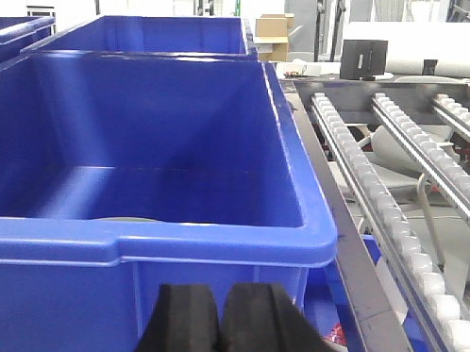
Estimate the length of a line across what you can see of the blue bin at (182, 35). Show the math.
Real span ≈ 34.0 cm
Opposite edges: (60, 32), (252, 38)
Span in the image = √((252 - 60)² + (38 - 32)²) = 192 px
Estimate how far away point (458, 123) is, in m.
1.040
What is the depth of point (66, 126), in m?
0.704
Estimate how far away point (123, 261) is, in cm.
25.0
